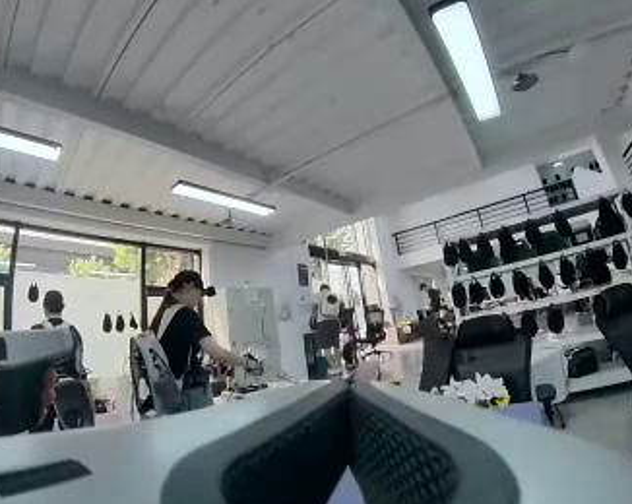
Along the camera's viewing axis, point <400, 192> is 387 centimetres out.
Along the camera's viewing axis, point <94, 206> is 336 centimetres out.
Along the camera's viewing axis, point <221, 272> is 472 centimetres out.
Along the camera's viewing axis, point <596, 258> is 195 centimetres out.
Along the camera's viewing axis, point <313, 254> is 496 centimetres out.
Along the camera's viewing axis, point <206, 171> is 308 centimetres out.
